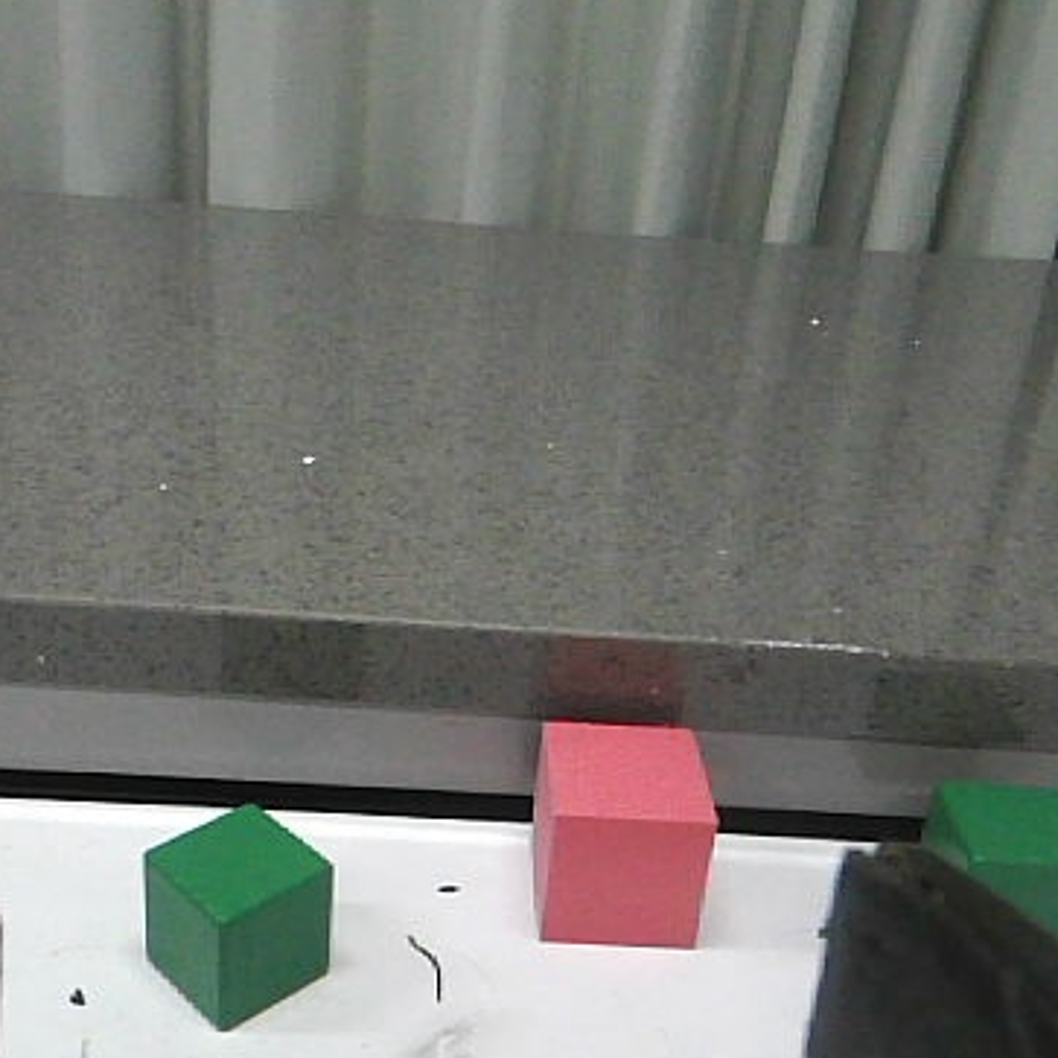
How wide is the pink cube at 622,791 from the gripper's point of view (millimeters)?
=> 63 mm
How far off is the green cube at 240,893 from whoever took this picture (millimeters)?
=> 487 mm
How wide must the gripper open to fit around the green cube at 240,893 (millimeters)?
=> 74 mm
